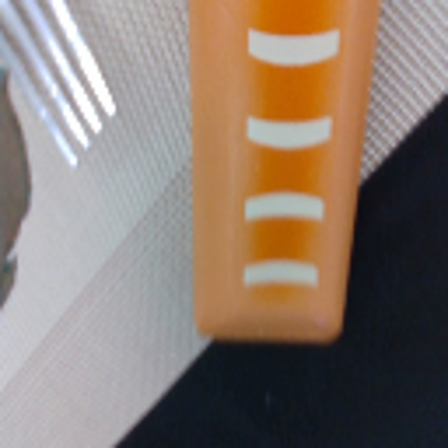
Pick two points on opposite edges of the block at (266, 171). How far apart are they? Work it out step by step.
True span ≈ 4.6 cm
Edges: (194, 171), (358, 171)
Apparent span = 358 − 194 = 164 px
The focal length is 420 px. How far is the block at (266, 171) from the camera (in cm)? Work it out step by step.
Depth = focal length × true span / apparent span = 420 × 4.6 / 164 = 11.8 cm
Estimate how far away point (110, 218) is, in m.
0.16
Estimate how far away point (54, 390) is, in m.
0.18
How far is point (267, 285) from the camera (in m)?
0.13
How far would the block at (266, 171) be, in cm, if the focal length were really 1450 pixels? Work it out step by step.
Depth = focal length × true span / apparent span = 1450 × 4.6 / 164 = 40.7 cm
